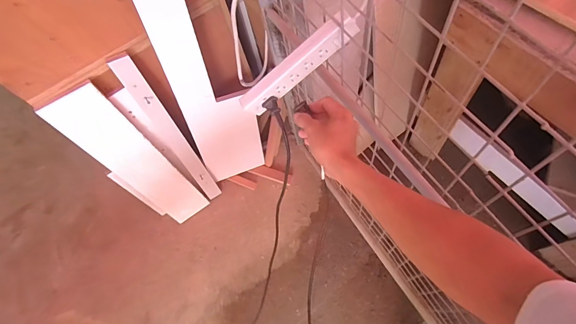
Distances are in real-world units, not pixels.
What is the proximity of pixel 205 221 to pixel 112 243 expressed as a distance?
366 mm

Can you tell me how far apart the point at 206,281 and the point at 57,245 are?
1.959 feet

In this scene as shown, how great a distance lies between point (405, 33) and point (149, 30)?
802 mm

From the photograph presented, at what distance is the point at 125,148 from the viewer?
3.360 ft

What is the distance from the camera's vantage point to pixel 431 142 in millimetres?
1242

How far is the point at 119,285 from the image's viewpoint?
4.340 feet

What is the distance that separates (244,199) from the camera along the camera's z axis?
1.390 metres

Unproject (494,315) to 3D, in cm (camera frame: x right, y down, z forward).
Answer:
(20.0, 14.8, 30.5)

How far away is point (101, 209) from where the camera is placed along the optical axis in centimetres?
144.1

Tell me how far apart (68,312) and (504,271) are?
4.834 feet

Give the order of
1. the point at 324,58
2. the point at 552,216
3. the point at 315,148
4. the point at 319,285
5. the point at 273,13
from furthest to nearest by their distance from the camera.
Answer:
the point at 319,285
the point at 552,216
the point at 273,13
the point at 324,58
the point at 315,148

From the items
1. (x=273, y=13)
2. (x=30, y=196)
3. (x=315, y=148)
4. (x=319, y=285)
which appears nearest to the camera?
(x=315, y=148)

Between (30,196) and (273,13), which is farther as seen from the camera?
(30,196)

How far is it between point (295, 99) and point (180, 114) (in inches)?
14.03

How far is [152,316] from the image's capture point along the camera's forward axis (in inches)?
51.13

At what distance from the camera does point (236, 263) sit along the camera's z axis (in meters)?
1.328

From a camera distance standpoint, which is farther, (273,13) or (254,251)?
(254,251)

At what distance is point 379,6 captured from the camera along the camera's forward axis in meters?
0.964

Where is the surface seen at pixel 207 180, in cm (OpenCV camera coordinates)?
(-30.3, 7.0, 129.9)

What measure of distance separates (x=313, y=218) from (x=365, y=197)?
3.163ft

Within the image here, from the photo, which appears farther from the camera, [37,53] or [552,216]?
[552,216]

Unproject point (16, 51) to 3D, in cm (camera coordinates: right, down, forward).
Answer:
(-55.6, -22.9, 73.4)

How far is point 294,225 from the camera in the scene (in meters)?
1.367
